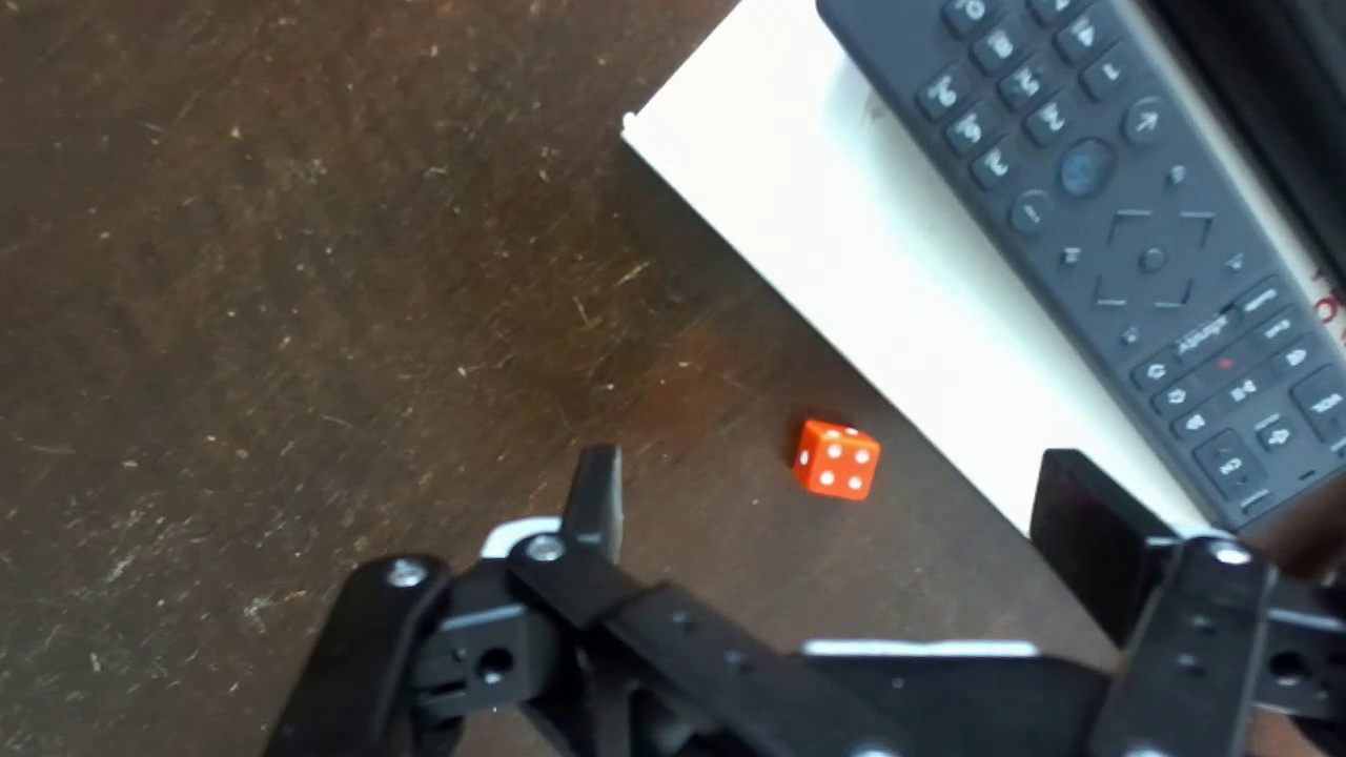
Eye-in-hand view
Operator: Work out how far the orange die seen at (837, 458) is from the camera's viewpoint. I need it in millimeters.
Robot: Approximately 189 millimeters.
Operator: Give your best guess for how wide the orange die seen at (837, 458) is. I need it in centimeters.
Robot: Approximately 2.0 centimeters.
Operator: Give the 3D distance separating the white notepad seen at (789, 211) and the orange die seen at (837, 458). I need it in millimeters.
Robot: Approximately 61 millimeters.
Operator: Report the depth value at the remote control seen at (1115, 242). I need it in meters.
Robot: Approximately 0.168 meters.
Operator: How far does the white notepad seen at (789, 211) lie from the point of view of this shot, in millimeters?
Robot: Approximately 186 millimeters.
